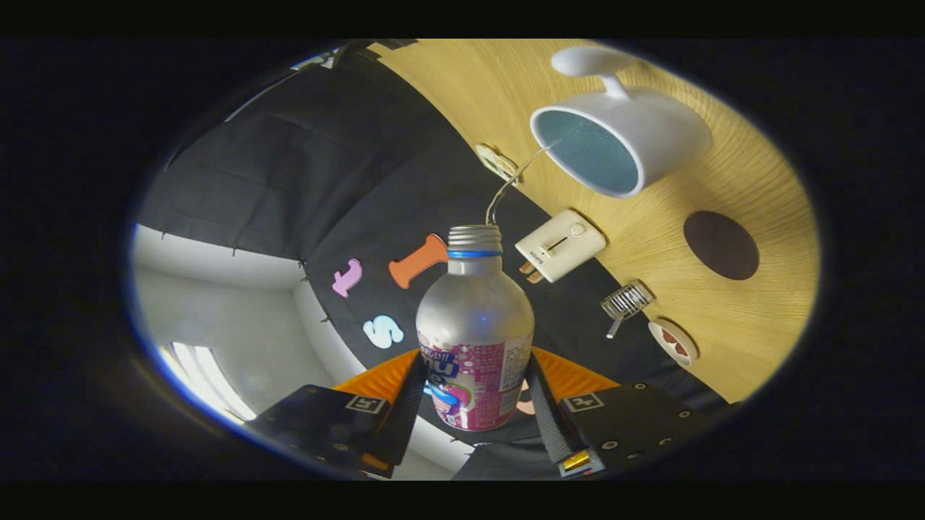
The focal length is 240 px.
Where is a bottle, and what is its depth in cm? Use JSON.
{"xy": [477, 322], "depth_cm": 10.0}
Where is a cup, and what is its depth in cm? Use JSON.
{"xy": [631, 134], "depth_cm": 6.1}
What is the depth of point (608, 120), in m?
0.062
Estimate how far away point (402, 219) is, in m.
0.836
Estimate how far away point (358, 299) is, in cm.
91.8
